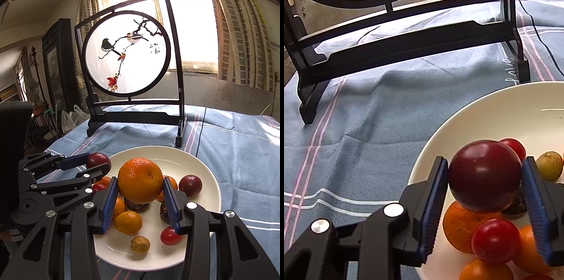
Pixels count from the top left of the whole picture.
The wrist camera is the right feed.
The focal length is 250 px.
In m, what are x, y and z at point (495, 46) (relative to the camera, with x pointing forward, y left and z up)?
(0.379, -0.116, 0.154)

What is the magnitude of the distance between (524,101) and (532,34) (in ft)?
0.72

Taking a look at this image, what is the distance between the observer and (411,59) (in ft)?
1.20

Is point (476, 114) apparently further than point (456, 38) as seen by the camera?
No

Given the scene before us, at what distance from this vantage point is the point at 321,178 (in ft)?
0.91

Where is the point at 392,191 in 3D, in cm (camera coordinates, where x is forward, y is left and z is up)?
(24.7, 3.3, -5.2)

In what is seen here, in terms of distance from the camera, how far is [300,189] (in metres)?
0.28

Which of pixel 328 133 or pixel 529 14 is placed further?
pixel 529 14

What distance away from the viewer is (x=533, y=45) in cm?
35.8

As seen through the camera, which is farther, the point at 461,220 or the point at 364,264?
the point at 461,220

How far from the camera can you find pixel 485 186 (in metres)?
0.11

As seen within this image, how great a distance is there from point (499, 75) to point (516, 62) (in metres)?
0.03

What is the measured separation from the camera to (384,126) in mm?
315

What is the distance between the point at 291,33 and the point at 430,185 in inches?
14.45

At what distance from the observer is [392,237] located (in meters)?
0.08

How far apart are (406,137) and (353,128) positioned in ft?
0.23

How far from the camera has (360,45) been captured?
0.36 meters
